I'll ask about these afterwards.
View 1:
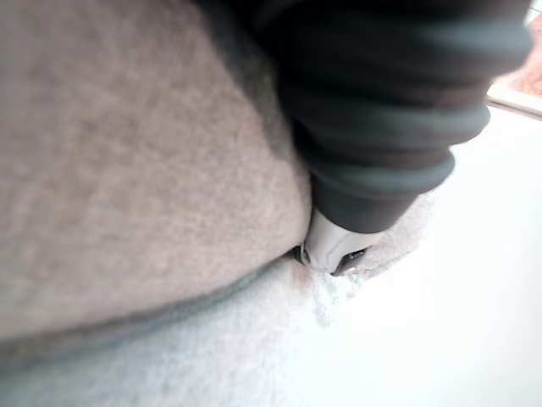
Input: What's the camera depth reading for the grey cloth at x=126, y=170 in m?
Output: 0.055
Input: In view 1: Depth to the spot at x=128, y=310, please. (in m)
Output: 0.066
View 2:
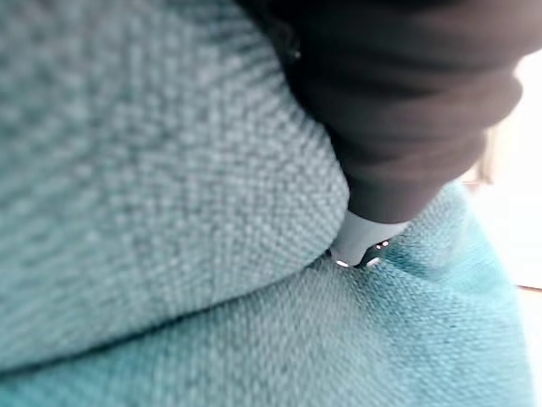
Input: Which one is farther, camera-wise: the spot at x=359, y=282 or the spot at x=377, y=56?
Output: spot at x=359, y=282
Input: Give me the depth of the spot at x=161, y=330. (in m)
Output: 0.061
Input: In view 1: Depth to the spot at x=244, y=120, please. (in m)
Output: 0.062
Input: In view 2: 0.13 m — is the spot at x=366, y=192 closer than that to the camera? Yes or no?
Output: Yes
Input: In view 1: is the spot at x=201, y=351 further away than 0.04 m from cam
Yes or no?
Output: Yes
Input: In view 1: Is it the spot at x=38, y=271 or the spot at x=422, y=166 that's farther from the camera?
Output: spot at x=422, y=166
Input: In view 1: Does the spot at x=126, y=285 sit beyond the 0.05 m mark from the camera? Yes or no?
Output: Yes
